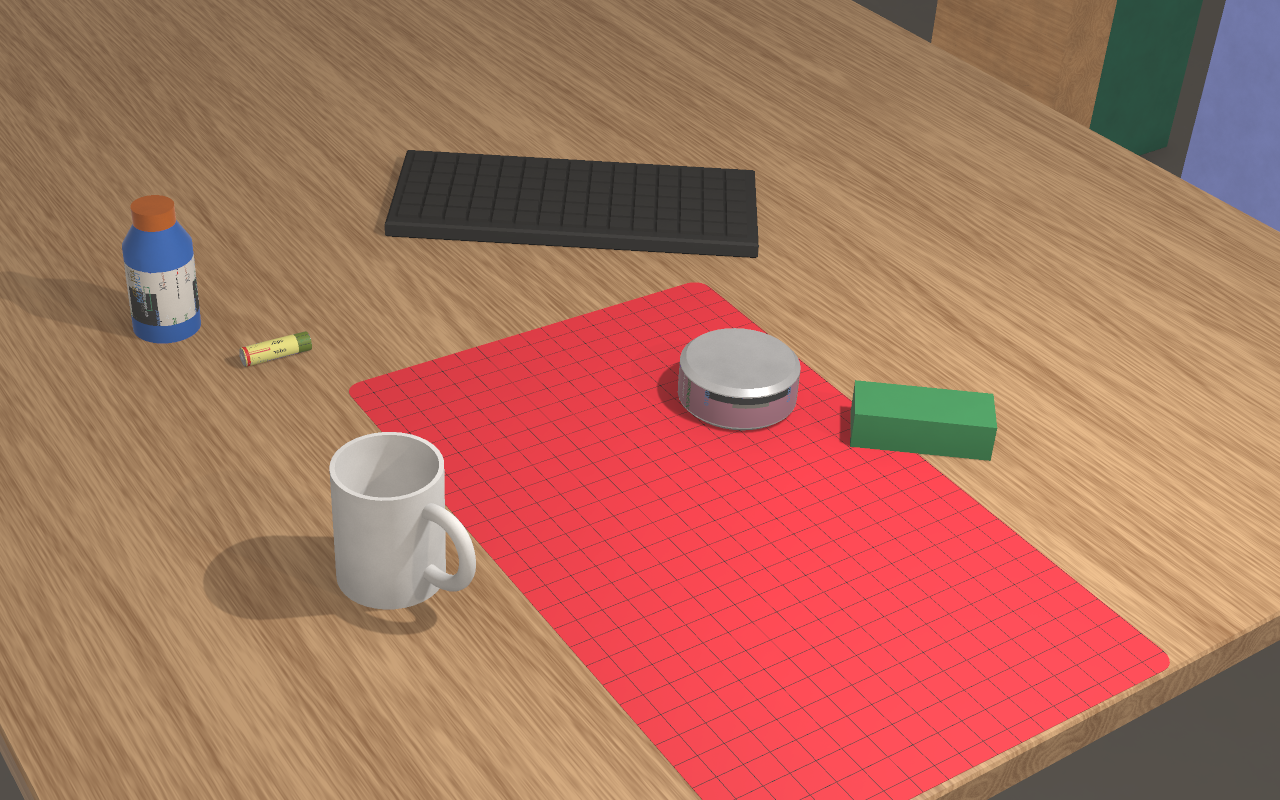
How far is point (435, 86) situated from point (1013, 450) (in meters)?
0.71

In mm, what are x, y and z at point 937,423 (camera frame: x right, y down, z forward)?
(202, 16, 1195)

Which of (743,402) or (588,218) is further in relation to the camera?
(588,218)

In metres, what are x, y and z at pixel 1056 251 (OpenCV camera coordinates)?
(0.345, -0.123, 1.453)

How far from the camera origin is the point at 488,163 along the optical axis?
149.4 cm

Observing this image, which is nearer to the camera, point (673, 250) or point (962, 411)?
point (962, 411)

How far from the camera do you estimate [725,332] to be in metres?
1.26

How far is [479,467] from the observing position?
3.847 feet

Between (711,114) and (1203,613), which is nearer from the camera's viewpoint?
(1203,613)

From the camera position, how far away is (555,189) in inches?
57.55

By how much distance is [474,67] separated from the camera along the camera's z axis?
5.547 feet

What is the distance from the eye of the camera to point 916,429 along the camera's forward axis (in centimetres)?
119.9

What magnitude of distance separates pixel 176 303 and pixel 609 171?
0.41 meters

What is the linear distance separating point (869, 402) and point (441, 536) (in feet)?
1.08

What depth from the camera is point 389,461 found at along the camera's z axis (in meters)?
1.07

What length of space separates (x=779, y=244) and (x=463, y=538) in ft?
1.71

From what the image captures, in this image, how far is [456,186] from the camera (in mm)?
1457

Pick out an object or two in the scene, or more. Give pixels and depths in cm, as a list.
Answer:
- keyboard (575,204): 144.2 cm
- can (738,379): 121.2 cm
